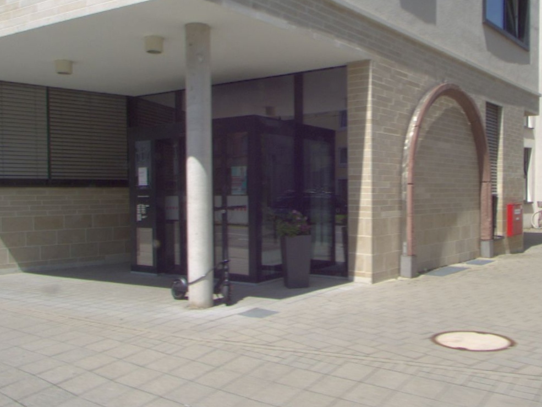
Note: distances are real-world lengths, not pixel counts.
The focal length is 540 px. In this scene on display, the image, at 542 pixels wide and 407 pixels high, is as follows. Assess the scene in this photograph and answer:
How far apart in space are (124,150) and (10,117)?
7.06 ft

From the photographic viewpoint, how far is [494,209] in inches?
487

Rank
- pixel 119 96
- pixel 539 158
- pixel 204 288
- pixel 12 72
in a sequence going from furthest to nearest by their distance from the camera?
pixel 539 158
pixel 119 96
pixel 12 72
pixel 204 288

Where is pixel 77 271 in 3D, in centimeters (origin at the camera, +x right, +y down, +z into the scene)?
(-343, 118, 1000)

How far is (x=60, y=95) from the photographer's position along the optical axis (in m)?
10.8

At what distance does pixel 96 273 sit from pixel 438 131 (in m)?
6.61

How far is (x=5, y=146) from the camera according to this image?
10.2m

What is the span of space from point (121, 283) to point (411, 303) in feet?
14.7

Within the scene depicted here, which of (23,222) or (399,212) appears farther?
(23,222)

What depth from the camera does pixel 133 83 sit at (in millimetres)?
10377

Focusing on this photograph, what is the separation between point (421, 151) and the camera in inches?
367

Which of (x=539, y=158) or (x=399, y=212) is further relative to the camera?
(x=539, y=158)

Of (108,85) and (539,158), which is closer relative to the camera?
(108,85)

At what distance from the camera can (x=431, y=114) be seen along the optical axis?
959cm

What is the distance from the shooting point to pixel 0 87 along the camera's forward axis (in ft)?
33.5

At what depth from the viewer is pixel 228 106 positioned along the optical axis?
12.8 m

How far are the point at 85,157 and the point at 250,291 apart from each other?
17.2ft

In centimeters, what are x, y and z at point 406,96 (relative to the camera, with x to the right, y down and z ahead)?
(227, -171, 884)

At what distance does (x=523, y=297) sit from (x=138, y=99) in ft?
28.0

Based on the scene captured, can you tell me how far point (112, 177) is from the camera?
11405 mm

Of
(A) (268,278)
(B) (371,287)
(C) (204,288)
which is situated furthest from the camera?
(A) (268,278)

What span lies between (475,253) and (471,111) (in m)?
2.86

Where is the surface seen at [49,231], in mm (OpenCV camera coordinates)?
(-4162, 515, 10665)
